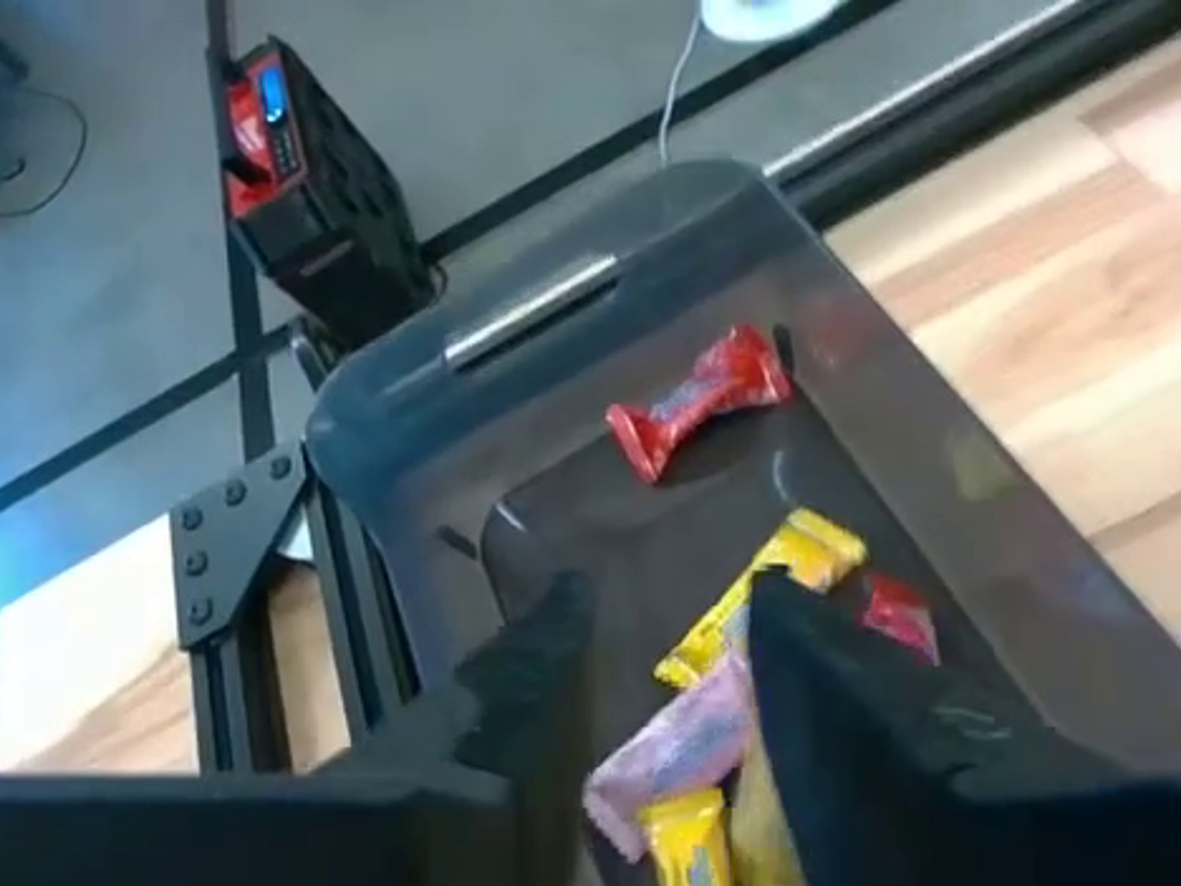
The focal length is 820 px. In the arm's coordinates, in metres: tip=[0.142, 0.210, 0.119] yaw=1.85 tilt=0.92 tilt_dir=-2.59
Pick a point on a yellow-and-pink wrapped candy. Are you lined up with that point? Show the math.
Yellow-and-pink wrapped candy: pixel (680, 761)
Where the gripper would land if it went straight down: (803, 766)
Offset right in the picture: about -0.029 m
Offset up in the picture: about 0.000 m
Picture right, in the arm's axes = (cos(yaw), sin(yaw)) = (cos(1.85), sin(1.85)) = (-0.276, 0.961)
Picture up, in the arm's axes = (-sin(yaw), cos(yaw)) = (-0.961, -0.276)
Move = offset right * picture right + offset up * picture up = -0.029 * (-0.276, 0.961) + 0.000 * (-0.961, -0.276) = (0.008, -0.028) m
New position = tip + move = (0.142, 0.210) + (0.008, -0.028) = (0.150, 0.182) m
Length of the move = sqrt(0.008^2 + (-0.028)^2) = 0.029 m
Lined up (within 0.02 m)? 0.029 >= 0.02, so no
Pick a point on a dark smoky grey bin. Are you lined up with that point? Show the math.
Dark smoky grey bin: pixel (543, 331)
Where the gripper would land if it went straight down: (803, 766)
Offset right in the picture: about -0.054 m
Offset up in the picture: about 0.116 m
Picture right, in the arm's axes = (cos(yaw), sin(yaw)) = (cos(1.85), sin(1.85)) = (-0.276, 0.961)
Picture up, in the arm's axes = (-sin(yaw), cos(yaw)) = (-0.961, -0.276)
Move = offset right * picture right + offset up * picture up = -0.054 * (-0.276, 0.961) + 0.116 * (-0.961, -0.276) = (-0.097, -0.084) m
New position = tip + move = (0.142, 0.210) + (-0.097, -0.084) = (0.045, 0.126) m
Length of the move = sqrt((-0.097)^2 + (-0.084)^2) = 0.128 m
Lined up (within 0.02 m)? 0.128 >= 0.02, so no
